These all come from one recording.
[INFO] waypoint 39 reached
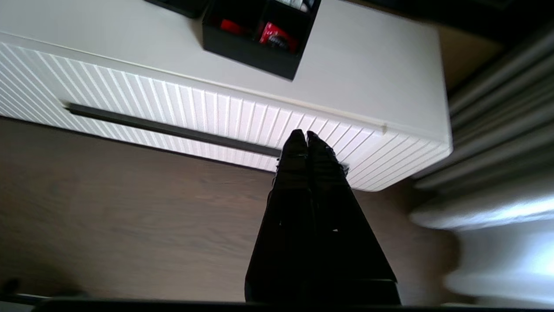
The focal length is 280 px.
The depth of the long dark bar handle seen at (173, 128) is 59 cm.
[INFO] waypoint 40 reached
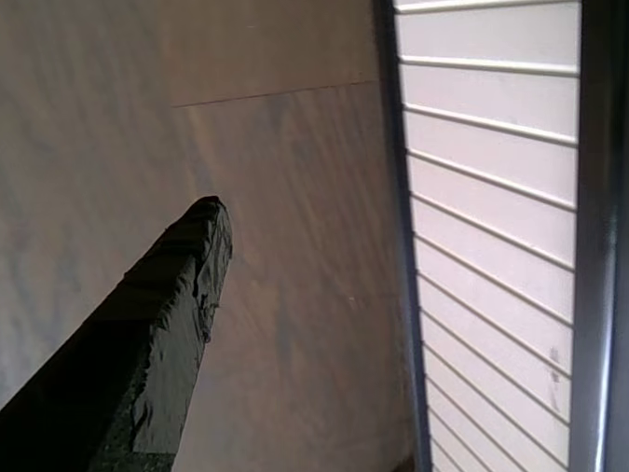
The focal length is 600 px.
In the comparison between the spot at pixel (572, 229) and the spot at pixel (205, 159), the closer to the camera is the spot at pixel (572, 229).
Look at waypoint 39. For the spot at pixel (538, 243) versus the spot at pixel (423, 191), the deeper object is the spot at pixel (423, 191).
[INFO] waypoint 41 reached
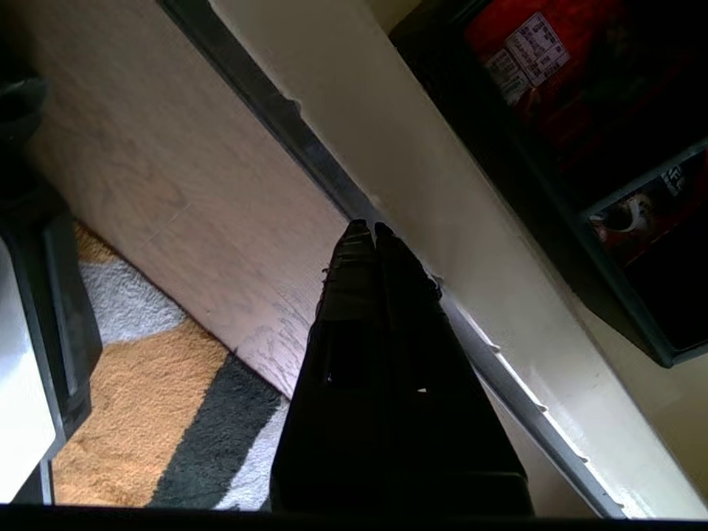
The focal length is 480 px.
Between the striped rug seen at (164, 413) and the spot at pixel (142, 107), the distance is 35 cm.
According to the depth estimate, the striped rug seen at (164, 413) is 56 cm from the camera.
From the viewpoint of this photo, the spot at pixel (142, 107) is 45 cm away.
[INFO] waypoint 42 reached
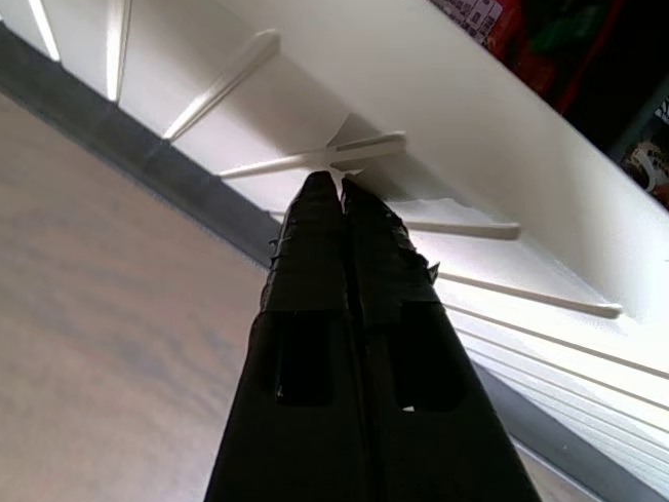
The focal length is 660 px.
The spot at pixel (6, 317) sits 45 cm from the camera.
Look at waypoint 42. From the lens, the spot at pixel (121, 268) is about 47 cm away.
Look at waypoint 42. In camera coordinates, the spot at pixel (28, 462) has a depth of 46 cm.
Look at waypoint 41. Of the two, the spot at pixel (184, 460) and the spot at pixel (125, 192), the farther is the spot at pixel (184, 460).
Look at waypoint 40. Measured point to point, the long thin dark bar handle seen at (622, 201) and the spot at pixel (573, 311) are 4 cm apart.
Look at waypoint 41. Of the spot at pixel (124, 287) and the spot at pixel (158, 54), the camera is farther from the spot at pixel (124, 287).
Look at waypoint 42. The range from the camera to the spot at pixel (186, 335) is 49 cm.
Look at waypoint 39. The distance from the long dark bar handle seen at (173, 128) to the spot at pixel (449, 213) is 78 cm.
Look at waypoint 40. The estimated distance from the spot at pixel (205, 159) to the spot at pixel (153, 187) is 3 cm.
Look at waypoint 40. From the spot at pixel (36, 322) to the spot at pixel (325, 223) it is 18 cm.
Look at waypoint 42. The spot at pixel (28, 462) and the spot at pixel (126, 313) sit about 13 cm from each other.
